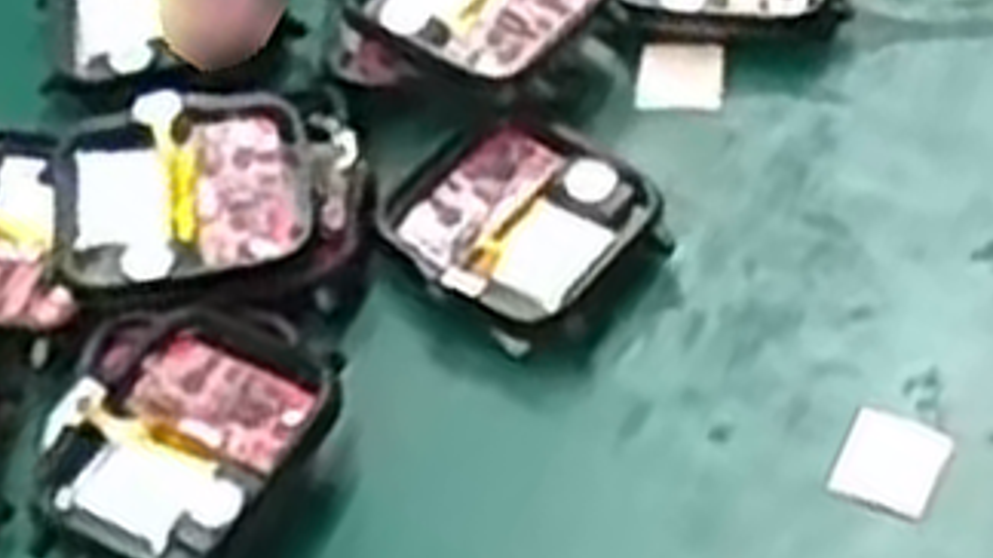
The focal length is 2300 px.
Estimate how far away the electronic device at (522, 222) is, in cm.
39.5
